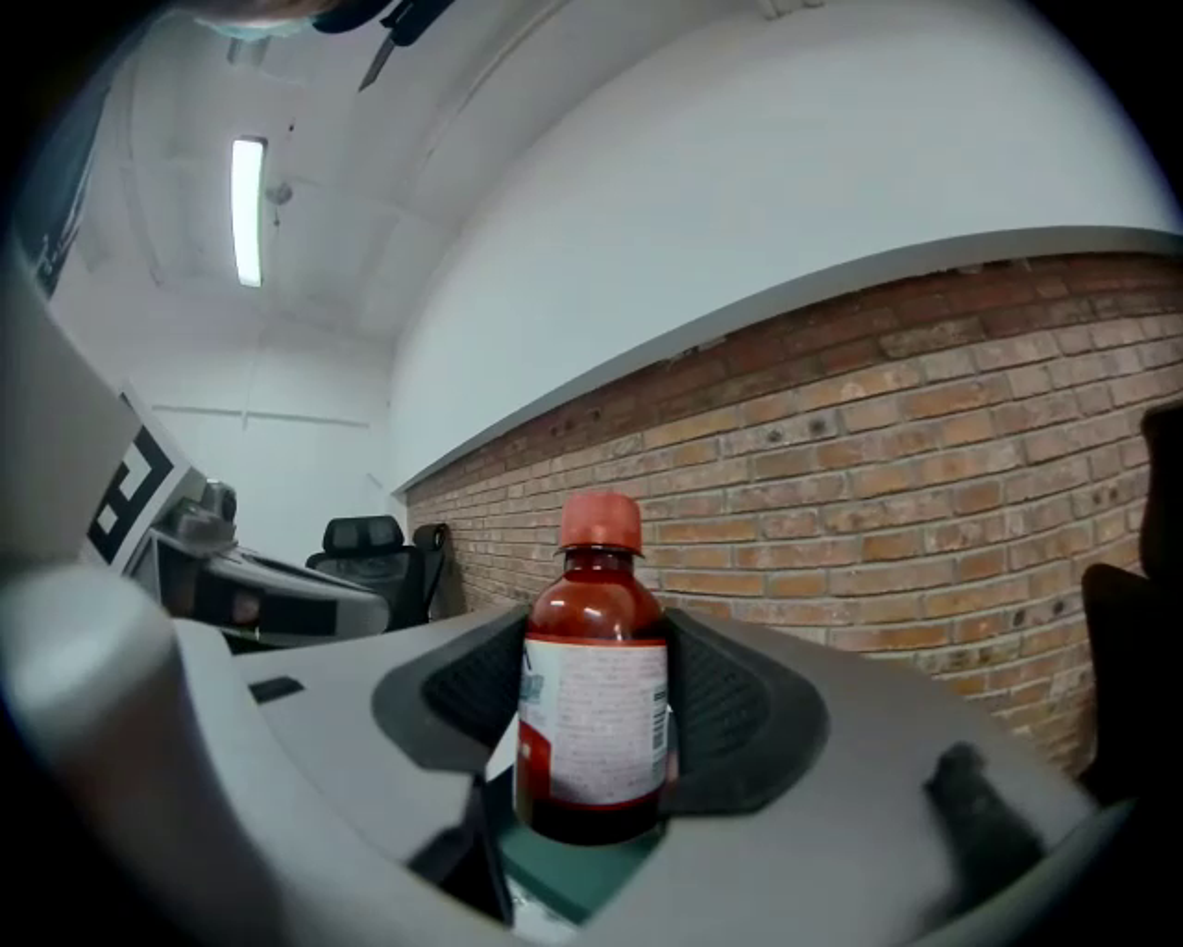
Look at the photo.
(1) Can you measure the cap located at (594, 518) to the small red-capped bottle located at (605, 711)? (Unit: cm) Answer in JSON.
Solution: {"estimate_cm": 4.7}
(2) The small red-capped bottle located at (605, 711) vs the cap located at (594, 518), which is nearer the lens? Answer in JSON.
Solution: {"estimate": "small red-capped bottle"}
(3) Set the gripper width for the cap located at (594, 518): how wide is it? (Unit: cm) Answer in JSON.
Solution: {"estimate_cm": 1.4}
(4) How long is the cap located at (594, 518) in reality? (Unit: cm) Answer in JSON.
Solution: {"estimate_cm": 2.3}
